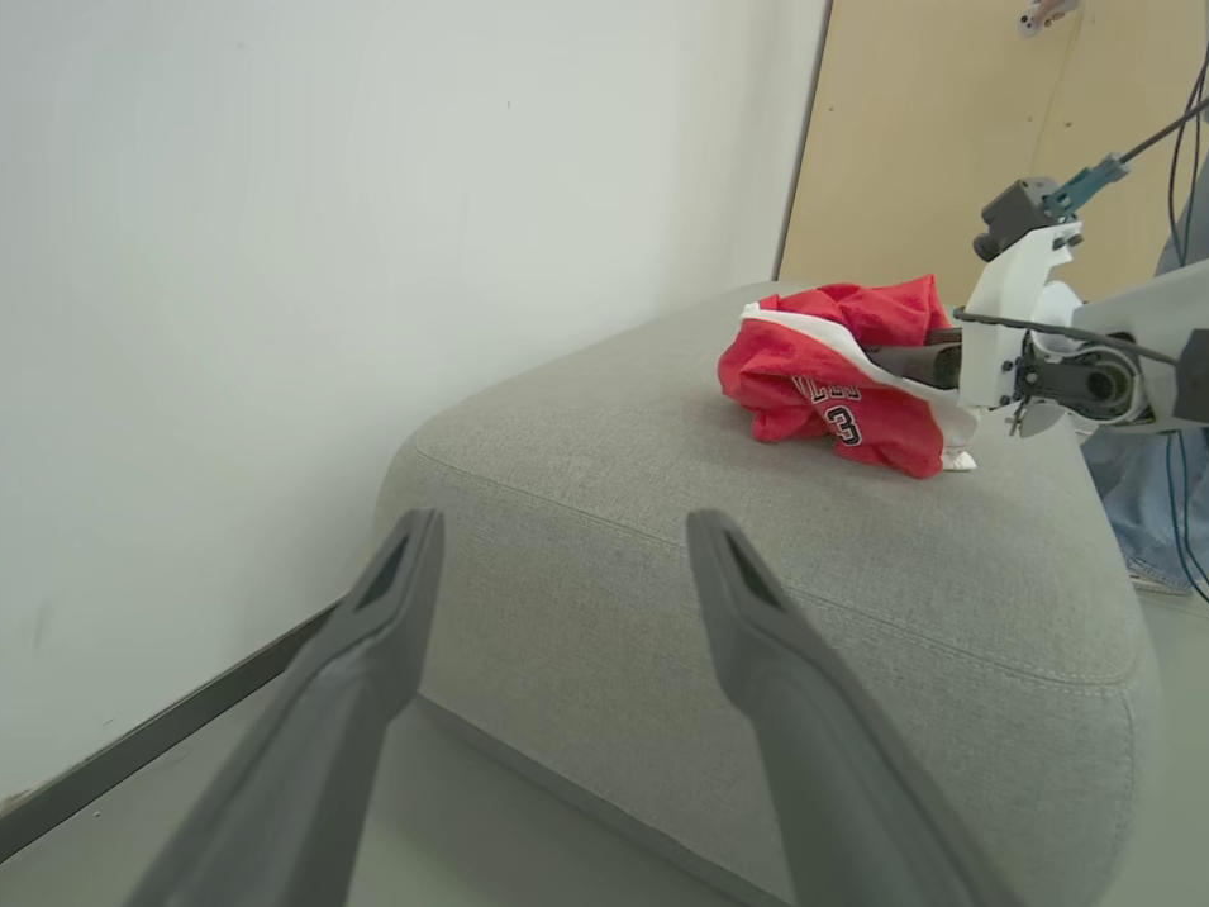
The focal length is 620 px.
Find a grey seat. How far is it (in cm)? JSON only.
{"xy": [952, 571], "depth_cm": 36.4}
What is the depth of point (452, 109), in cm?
68.7
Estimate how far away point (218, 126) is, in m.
0.49
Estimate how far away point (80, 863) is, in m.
0.51
